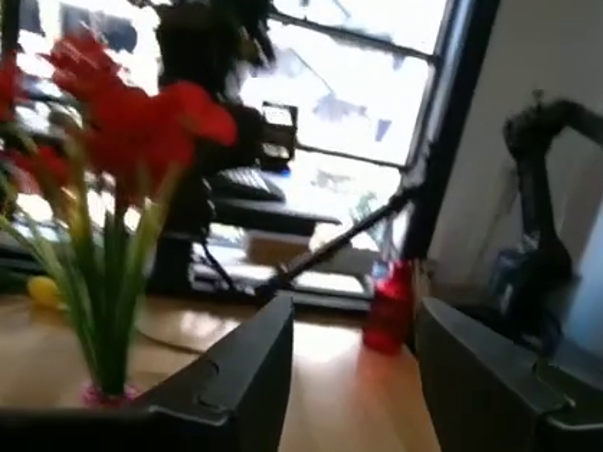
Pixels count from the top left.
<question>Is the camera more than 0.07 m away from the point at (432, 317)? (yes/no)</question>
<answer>yes</answer>
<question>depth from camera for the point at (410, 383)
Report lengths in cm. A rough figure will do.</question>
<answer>58 cm or so.</answer>
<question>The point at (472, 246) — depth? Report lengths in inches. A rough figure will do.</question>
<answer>Approximately 124 in.</answer>
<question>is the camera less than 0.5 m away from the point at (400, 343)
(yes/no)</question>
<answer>no</answer>
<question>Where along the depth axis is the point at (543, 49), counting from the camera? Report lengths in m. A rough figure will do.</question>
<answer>It's about 2.81 m away.</answer>
